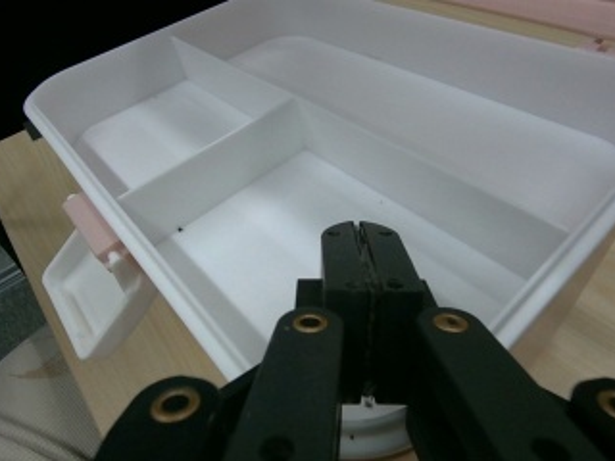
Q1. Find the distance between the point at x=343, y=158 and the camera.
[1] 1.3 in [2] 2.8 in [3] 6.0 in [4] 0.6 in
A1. [3] 6.0 in

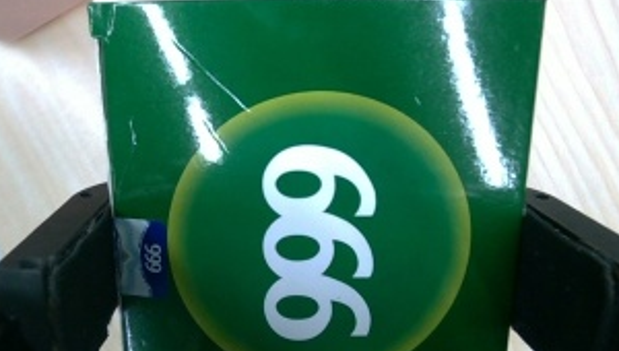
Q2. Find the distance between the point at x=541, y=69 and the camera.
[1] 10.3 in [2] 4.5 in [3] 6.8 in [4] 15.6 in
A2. [1] 10.3 in

